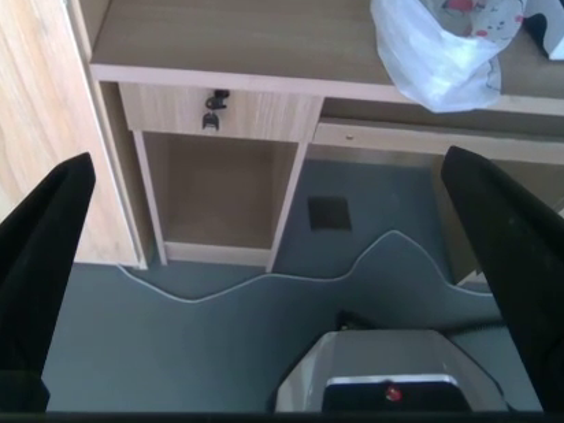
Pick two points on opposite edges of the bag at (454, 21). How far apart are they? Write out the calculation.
Physical span ≈ 19.2 cm
Edges: (374, 21), (520, 21)
Span in pixels = 520 - 374 = 146 px
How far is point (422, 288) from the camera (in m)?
1.143
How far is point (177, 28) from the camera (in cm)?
63.7
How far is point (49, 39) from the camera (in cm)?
55.7
